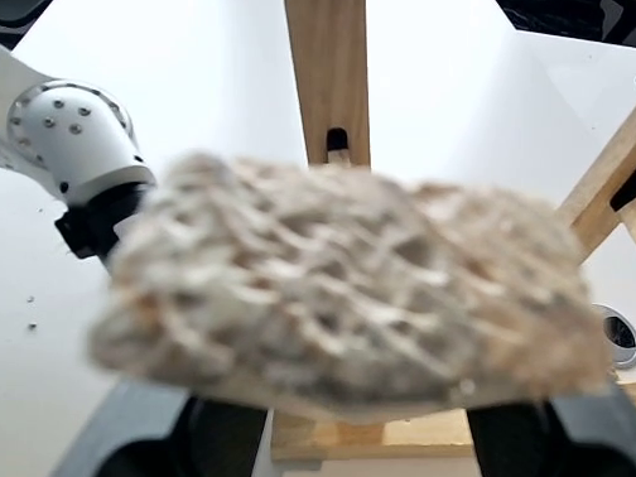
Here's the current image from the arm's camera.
<question>Which lies at the greater depth: the spot at column 338, row 466 or the spot at column 39, row 244?</question>
<answer>The spot at column 39, row 244</answer>
<question>What is the depth value of the spot at column 182, row 81?</question>
<answer>43.3 centimeters</answer>
<question>closer one? the spot at column 75, row 278 / the spot at column 256, row 120</question>
<answer>The spot at column 75, row 278</answer>
<question>depth check: the spot at column 87, row 33 vs the spot at column 83, row 124, which is farther</question>
<answer>The spot at column 87, row 33</answer>
